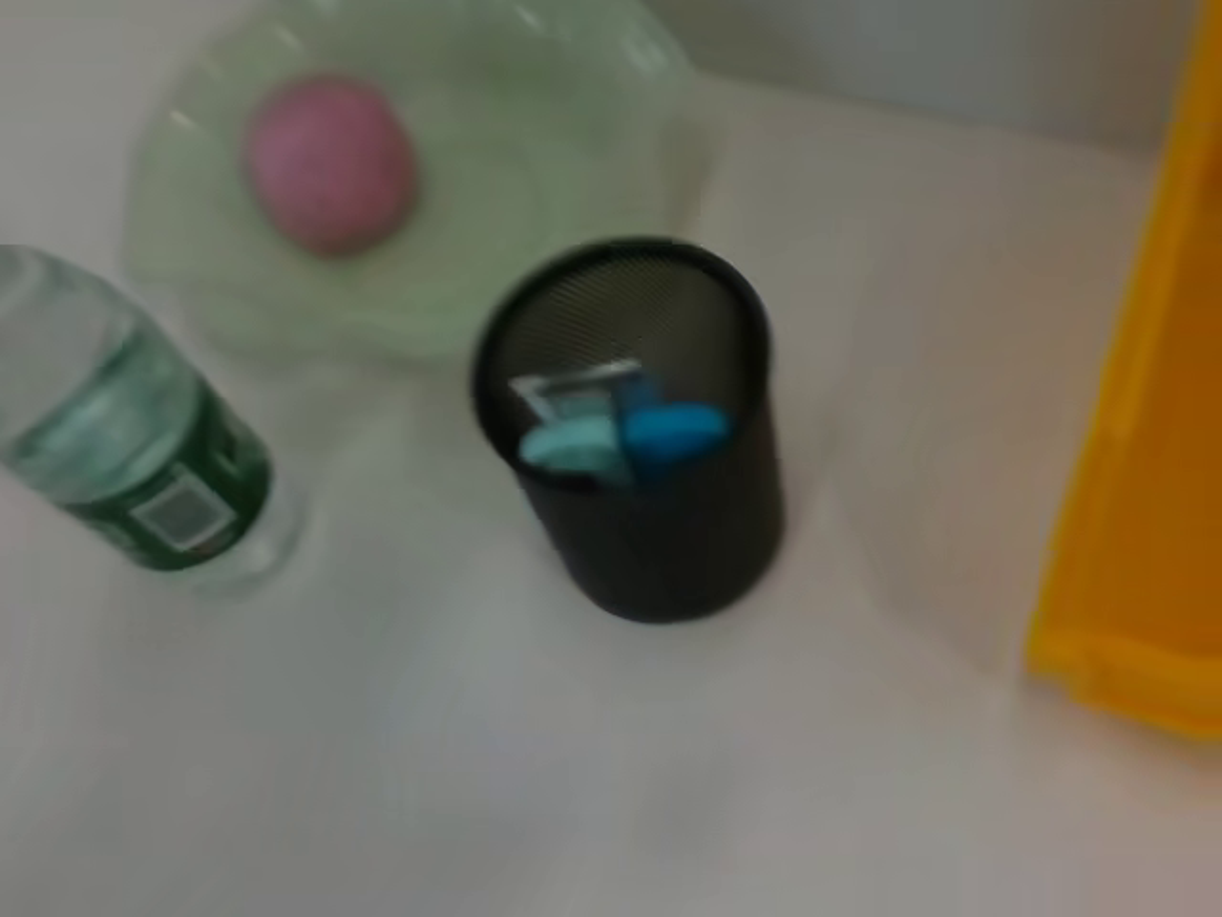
[request] What's the z-distance of the peach from the camera?
[reply] Approximately 17.3 in.
[request] Measured side to side, is the peach larger than 3.5 in? (Y/N)
[reply] N.
